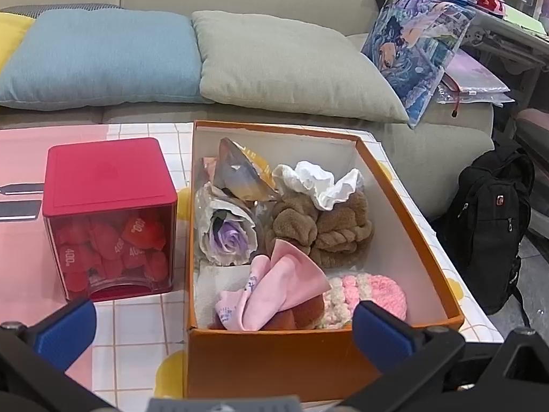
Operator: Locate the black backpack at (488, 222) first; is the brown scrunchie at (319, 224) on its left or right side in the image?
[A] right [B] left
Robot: [B] left
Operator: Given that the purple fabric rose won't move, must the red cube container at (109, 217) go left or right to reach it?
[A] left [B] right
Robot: [B] right
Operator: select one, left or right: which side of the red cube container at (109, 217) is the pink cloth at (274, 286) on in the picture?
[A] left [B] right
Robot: [B] right
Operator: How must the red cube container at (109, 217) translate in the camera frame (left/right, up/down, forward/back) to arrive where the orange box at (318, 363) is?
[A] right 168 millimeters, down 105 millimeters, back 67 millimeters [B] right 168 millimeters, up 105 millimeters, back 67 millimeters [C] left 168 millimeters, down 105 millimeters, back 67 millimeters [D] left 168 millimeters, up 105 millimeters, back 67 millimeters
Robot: [A] right 168 millimeters, down 105 millimeters, back 67 millimeters
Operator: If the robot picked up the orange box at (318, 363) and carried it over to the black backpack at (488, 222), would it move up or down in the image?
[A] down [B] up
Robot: [B] up
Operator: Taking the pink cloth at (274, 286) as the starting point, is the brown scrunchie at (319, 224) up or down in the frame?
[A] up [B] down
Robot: [A] up
